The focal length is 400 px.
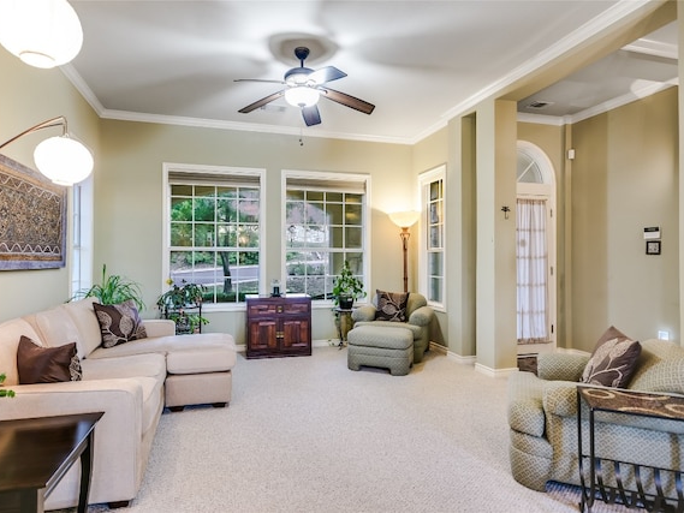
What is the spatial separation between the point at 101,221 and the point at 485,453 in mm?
4786

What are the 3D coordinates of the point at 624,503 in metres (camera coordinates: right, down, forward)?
(1.37, 1.21, 1.99)

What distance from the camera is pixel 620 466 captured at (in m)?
2.11

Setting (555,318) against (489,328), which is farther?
(555,318)

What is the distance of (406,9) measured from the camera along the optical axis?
9.59ft

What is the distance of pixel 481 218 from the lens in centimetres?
449

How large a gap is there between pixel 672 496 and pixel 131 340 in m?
3.98

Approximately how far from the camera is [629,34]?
303 centimetres

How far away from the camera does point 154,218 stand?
5.08 m

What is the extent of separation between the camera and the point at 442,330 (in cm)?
535

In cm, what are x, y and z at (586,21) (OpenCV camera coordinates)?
(184, -178, 309)

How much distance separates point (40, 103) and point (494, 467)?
14.0 feet

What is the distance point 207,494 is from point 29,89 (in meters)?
3.18

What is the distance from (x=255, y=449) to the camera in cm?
263

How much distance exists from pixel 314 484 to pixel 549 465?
129cm

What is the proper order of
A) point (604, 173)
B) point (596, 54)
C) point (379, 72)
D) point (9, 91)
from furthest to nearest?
point (604, 173), point (379, 72), point (596, 54), point (9, 91)

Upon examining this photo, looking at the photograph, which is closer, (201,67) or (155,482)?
(155,482)

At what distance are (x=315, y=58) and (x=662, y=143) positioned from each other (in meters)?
3.81

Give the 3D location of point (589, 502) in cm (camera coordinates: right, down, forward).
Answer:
(121, 121, 200)

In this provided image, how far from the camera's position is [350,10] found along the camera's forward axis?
115 inches

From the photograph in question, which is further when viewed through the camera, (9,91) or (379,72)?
(379,72)

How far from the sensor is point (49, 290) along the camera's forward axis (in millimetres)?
3408

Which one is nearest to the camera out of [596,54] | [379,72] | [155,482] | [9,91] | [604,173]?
[155,482]
